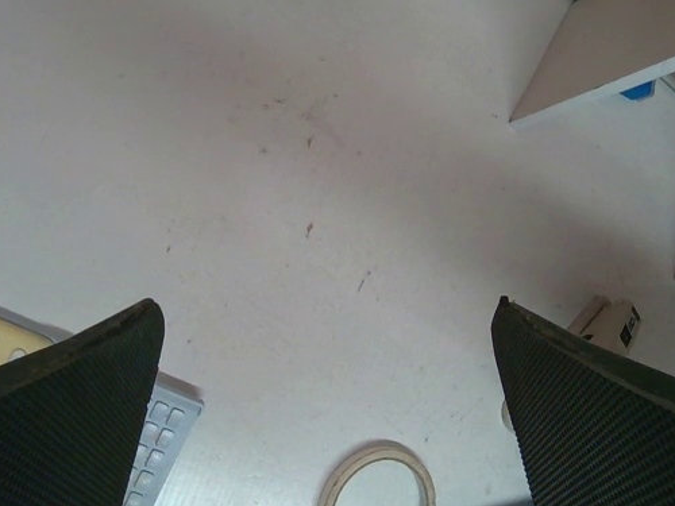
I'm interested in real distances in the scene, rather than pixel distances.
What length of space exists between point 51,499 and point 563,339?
4.08 inches

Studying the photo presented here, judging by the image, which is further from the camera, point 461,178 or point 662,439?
point 461,178

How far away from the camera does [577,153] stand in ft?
1.589

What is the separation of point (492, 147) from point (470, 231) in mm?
75

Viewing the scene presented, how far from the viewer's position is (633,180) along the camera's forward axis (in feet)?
1.682

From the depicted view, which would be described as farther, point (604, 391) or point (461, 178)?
point (461, 178)

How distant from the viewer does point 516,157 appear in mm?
456

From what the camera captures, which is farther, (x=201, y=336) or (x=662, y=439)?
(x=201, y=336)

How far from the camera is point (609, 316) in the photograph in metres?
0.456

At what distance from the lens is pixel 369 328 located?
1.282 feet

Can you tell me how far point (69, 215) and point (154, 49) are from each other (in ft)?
0.393

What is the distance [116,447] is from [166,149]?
255mm

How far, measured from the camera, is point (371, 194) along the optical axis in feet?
1.304

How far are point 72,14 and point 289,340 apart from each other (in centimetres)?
24.9

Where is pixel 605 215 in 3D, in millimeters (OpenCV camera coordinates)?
(251, -35, 495)

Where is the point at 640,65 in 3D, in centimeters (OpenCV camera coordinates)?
(19.8, -12.3, 34.4)

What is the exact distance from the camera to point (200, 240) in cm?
34.5

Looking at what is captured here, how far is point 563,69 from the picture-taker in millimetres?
428

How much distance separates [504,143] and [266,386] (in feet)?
0.917

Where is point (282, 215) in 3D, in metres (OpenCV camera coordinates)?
(-0.038, -0.026, 0.369)

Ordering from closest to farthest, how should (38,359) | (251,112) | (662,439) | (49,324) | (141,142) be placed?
(662,439), (38,359), (49,324), (141,142), (251,112)

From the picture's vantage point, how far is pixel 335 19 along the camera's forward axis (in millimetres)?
393

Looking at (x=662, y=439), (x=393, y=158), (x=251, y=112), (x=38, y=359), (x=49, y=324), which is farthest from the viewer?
(x=393, y=158)
